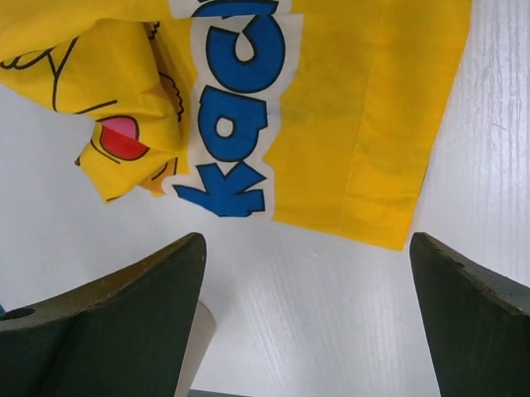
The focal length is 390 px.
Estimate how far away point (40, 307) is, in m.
0.079
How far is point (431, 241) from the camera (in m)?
0.131
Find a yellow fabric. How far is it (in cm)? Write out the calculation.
Position in the image: (102, 42)
Opposite edges: (29, 96), (447, 96)
Apparent size = 447 - 29 = 418 px
Physical size ≈ 22.7 cm
Depth = focal length · physical size / apparent size = 390 · 22.7 / 418 = 21.2 cm
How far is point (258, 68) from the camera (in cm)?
22.7
